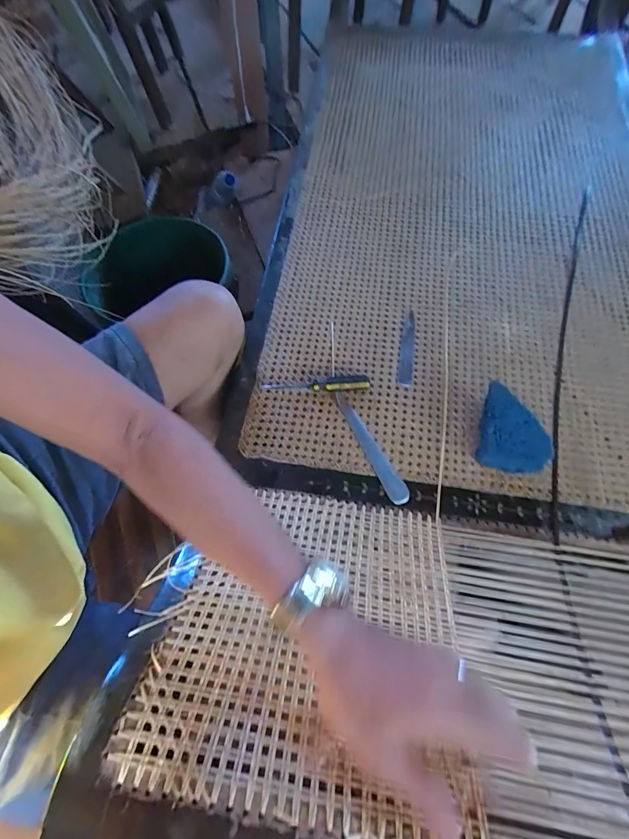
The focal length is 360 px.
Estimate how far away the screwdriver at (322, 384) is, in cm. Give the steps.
Edges: (260, 388), (370, 382)
Real span across the line of sight ≈ 17.2 cm
Apparent span = √((370 − 260)² + (388 − 382)²) = 110 px
Distance from the camera = focal length × real span ÷ apparent span = 360 × 17.2 ÷ 110 = 56.3 cm
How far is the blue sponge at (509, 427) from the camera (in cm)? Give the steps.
Edges: (499, 382), (499, 470)
Real span across the line of sight ≈ 12.3 cm
Apparent span = 470 − 382 = 88 px
Distance from the camera = focal length × real span ÷ apparent span = 360 × 12.3 ÷ 88 = 50.3 cm
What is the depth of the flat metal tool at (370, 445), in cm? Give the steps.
Edges: (340, 392), (404, 504)
Real span across the line of sight ≈ 19.1 cm
Apparent span = √((404 − 340)² + (504 − 392)²) = 129 px
Distance from the camera = focal length × real span ÷ apparent span = 360 × 19.1 ÷ 129 = 53.3 cm
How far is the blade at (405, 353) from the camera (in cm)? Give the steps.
Edges: (410, 311), (403, 387)
Real span across the line of sight ≈ 12.7 cm
Apparent span = √((410 − 403)² + (387 − 311)²) = 76 px
Distance from the camera = focal length × real span ÷ apparent span = 360 × 12.7 ÷ 76 = 60.2 cm
